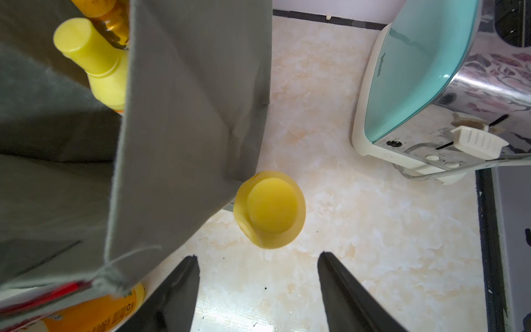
| gripper line to the yellow pump bottle at <78, 40>, vertical (wrist cam) | Up by 3.9 inches. |
| the yellow pump bottle at <78, 40> along-axis distance ahead of gripper | 3.5 inches. |
| end effector lateral offset to the yellow pump bottle at <78, 40> | Left by 5.1 inches. |
